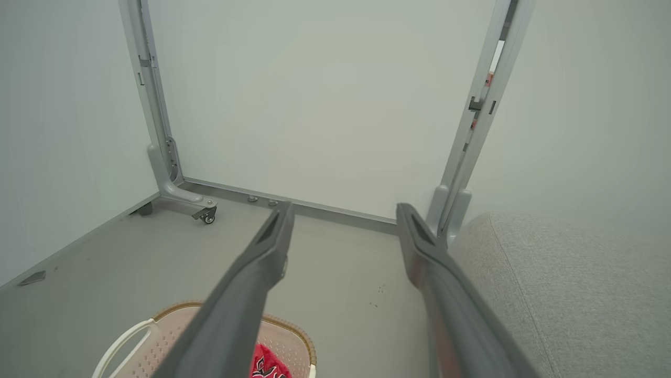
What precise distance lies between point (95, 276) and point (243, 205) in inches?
18.90

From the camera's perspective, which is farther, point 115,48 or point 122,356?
point 115,48

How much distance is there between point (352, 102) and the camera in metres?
0.735

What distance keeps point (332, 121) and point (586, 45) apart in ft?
2.072

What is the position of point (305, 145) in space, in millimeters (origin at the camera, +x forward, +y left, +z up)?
(826, 91, 139)

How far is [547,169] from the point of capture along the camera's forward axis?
687mm

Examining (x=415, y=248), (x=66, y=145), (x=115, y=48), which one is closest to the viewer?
(x=415, y=248)

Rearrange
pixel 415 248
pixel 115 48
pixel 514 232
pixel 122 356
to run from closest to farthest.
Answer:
pixel 415 248
pixel 514 232
pixel 122 356
pixel 115 48

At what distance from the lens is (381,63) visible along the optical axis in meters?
0.674

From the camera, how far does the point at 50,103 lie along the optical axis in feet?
1.762

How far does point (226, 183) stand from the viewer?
972 mm

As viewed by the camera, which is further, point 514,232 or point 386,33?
point 386,33

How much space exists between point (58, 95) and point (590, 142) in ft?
4.211

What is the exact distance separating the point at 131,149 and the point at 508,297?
968mm

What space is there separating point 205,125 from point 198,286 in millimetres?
524

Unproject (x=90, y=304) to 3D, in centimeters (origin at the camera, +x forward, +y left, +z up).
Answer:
(59.7, 58.8, -28.0)

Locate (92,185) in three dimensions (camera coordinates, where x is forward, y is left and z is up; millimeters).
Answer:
(663, 643, 9)

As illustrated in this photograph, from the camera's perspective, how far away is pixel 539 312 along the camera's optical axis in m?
0.294

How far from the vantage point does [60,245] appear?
0.613 meters

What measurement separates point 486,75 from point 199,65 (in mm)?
816

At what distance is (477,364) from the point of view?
2.10 inches

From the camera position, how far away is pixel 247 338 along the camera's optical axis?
0.215 feet

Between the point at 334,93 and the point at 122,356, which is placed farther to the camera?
the point at 334,93
